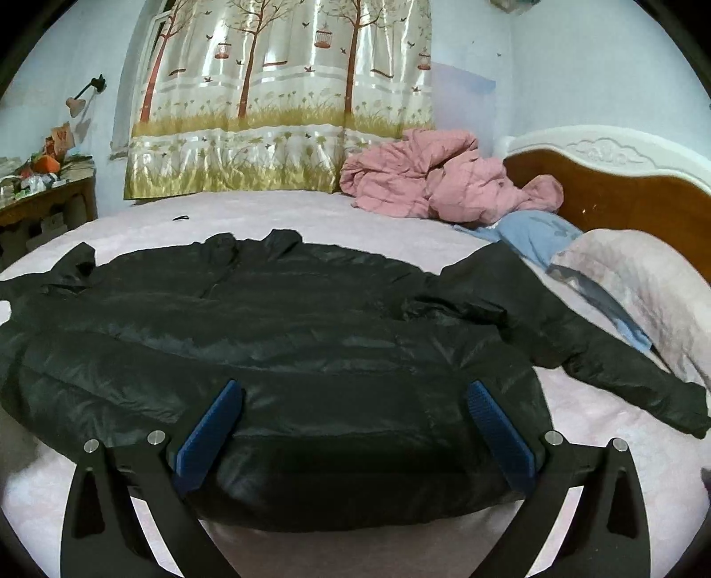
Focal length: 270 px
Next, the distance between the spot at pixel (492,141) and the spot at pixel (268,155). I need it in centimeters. approx. 116.1 cm
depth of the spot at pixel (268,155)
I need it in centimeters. approx. 110.4 cm
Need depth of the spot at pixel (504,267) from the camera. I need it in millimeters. approx. 283 mm
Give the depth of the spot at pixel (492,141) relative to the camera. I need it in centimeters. approx. 116.3 cm
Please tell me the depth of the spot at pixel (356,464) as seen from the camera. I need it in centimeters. approx. 9.3 cm
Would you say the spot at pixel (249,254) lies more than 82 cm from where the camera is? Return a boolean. false
